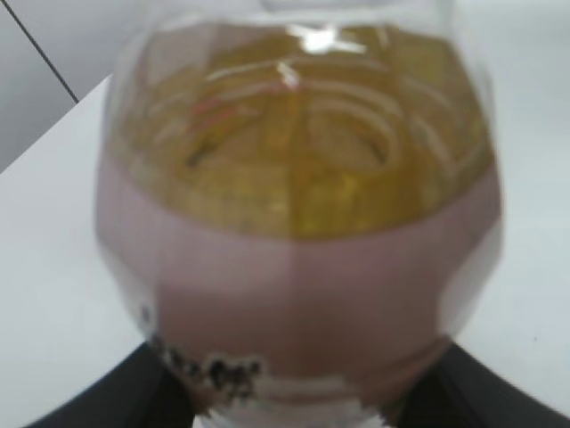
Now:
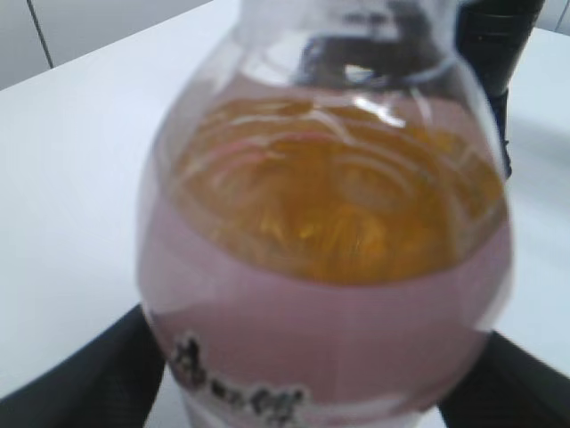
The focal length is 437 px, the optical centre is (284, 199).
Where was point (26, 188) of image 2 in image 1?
[88, 222]
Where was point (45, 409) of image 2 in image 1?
on the gripper
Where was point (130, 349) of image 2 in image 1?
on the gripper
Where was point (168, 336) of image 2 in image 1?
on the gripper
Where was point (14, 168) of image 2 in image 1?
[73, 206]
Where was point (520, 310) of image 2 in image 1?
out of view
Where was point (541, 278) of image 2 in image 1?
out of view
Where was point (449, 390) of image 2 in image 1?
on the gripper
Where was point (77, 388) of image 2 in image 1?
on the gripper
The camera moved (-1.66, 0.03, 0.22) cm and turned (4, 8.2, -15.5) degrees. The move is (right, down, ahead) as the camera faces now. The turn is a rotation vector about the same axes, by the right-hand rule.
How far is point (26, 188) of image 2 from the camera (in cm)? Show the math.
Match in image 1: (88, 222)
Lens distortion: small
Without the rotation = (88, 222) rotated by (-4, -8.2, 15.5) degrees = (4, 189)
Disparity in x = 4 − 26 = -22 px
Pixels from centre = 4 − 284 = -280 px
Depth = (focal length × move right − pixels from centre × move ahead) / disparity = (437 × (-1.66) − (-280) × 0.22) / (-22) = (-725.42 − (-61.6)) / (-22) = -663.82 / (-22) = 30.2 cm
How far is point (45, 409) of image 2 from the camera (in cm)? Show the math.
Match in image 1: it moves with the camera, so can't triangulate
Depth by eye ≈ 6.4 cm
